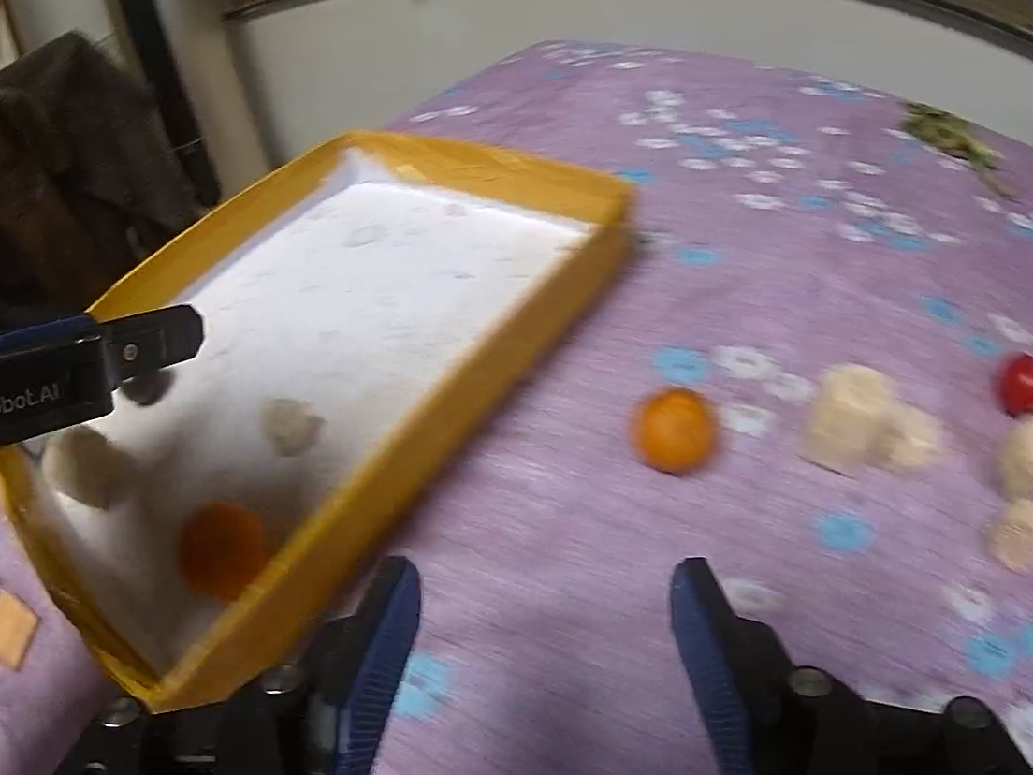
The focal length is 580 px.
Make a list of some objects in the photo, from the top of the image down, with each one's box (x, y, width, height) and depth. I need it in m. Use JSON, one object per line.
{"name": "green leafy vegetable", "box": [903, 102, 112, 97], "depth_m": 0.398}
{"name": "beige food piece", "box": [800, 364, 95, 111], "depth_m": 0.185}
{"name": "orange fruit", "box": [633, 388, 86, 87], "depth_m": 0.197}
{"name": "beige food piece", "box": [260, 398, 64, 59], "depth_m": 0.225}
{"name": "beige food piece", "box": [872, 404, 72, 68], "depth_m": 0.190}
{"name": "beige food piece", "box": [41, 425, 91, 84], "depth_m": 0.204}
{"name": "orange fruit", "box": [177, 501, 92, 101], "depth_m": 0.175}

